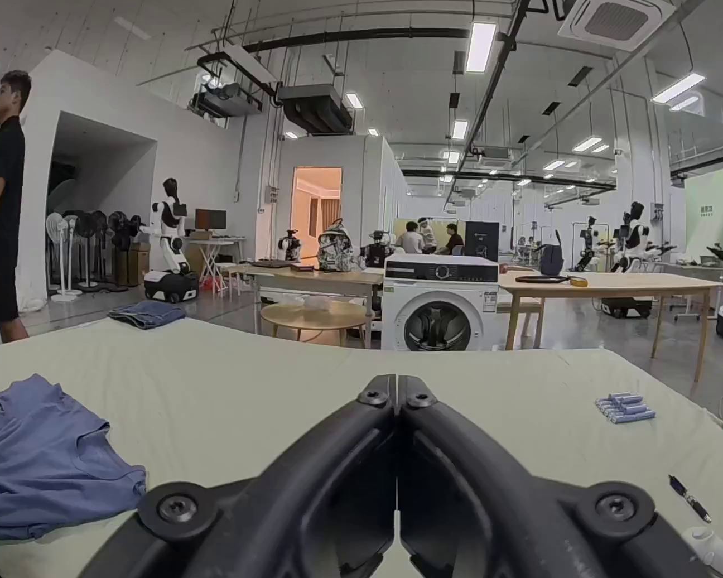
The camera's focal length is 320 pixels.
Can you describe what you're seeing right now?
My closed black gripper is over a pale table with folded clothing, a pen and a small bundle of bluish items on it, with a washing machine, wooden tables, robots and a few people in the large room beyond.
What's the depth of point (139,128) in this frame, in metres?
3.83 m.
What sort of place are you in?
A large indoor robotics lab or workshop
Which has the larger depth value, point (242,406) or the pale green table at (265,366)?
The pale green table at (265,366).
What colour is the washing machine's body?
The washing machine's body is white.
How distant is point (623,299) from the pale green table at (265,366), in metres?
4.29 m.
